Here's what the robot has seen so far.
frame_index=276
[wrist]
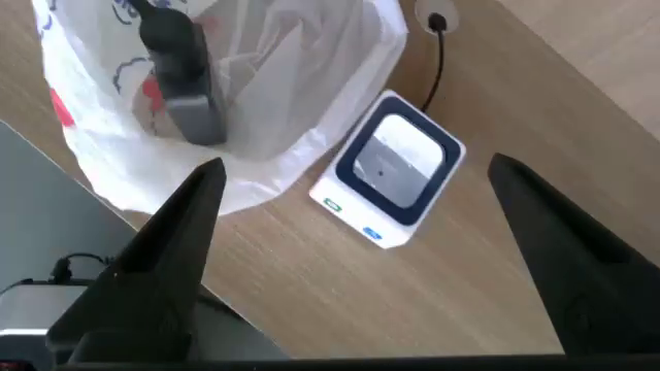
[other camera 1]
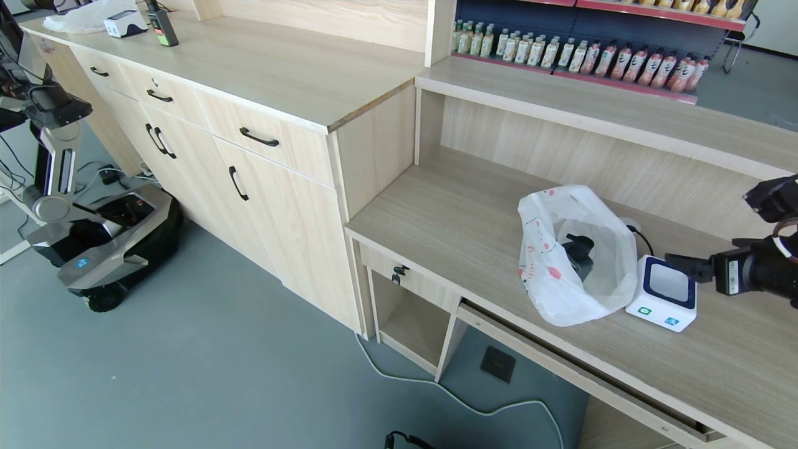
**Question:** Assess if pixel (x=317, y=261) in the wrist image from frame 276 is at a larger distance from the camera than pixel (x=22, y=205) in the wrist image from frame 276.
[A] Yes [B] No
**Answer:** [B]

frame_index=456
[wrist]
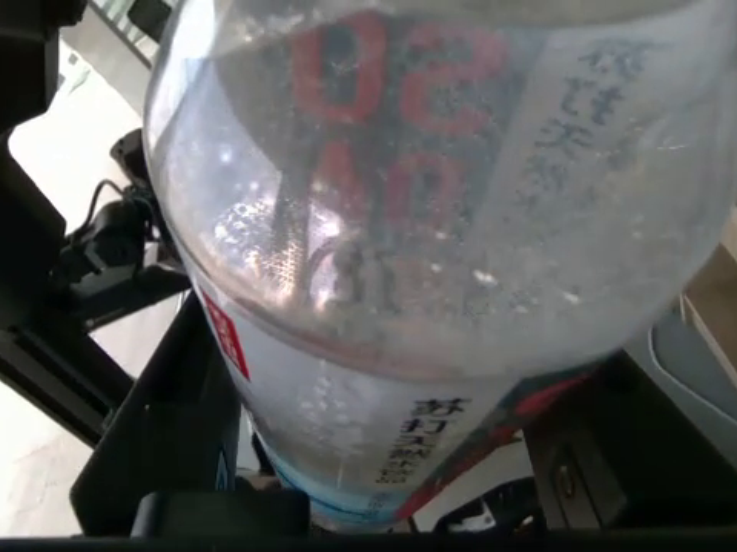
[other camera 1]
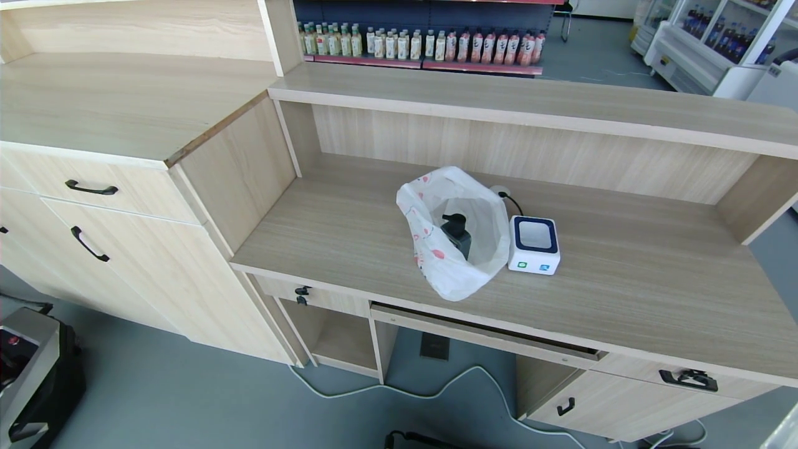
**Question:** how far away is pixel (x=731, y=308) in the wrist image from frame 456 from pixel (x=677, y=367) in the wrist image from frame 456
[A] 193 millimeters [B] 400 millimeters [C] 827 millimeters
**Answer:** [A]

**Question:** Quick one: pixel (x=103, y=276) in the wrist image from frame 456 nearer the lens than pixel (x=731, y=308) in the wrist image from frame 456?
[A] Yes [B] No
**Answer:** [A]

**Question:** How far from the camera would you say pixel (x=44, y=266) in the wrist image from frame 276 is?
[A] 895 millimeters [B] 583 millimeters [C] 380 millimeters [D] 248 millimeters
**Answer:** [A]

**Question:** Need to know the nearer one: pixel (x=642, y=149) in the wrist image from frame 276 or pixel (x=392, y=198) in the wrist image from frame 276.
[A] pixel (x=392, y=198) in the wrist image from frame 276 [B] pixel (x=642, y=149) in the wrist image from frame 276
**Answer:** [A]

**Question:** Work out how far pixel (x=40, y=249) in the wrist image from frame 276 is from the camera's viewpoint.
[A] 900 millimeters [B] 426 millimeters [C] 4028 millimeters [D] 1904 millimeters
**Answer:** [A]

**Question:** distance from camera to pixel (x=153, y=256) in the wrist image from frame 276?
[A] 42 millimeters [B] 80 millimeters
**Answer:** [B]

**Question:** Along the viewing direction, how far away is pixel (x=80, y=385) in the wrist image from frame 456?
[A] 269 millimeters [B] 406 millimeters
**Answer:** [A]

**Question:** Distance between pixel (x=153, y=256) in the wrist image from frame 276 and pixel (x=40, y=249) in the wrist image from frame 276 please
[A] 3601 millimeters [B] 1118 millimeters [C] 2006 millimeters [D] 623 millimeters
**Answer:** [B]

